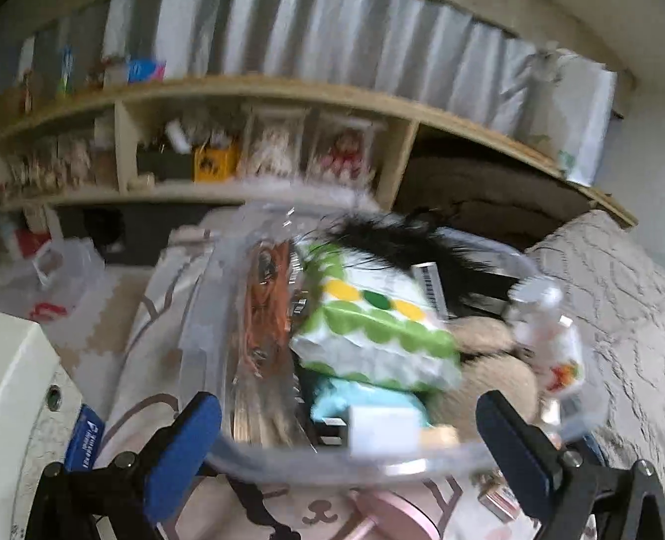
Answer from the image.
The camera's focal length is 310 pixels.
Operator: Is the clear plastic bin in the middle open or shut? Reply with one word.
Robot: Open
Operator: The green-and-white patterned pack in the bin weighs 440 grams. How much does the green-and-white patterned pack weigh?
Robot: The green-and-white patterned pack weighs 440 grams.
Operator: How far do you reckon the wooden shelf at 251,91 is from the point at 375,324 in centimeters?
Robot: 58.4cm
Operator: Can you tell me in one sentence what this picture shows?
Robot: A robot gripper's dark fingers are in front of a clear plastic bin full of assorted items, including a green-and-white patterned pack and something black and hairy, with a wooden shelf unit behind it.
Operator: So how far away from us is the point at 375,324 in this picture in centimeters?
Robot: 19.5cm
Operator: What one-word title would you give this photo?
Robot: Clutter
